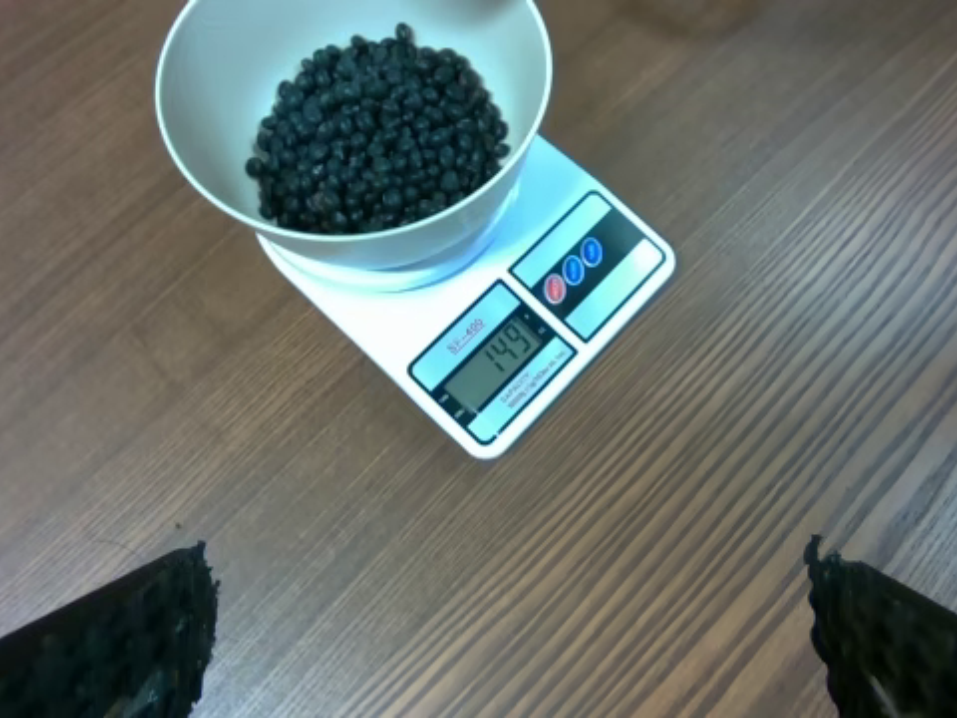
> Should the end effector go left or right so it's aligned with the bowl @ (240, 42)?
Left, that's it.
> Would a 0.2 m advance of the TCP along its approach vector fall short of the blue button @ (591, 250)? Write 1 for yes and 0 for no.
1
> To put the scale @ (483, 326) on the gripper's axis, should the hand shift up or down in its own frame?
Move down.
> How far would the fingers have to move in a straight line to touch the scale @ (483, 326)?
Approximately 0.236 m.
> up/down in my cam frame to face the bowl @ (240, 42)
Up, in the camera frame.
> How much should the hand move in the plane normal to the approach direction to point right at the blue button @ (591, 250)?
You'd move 0.033 m right and 0.026 m down.
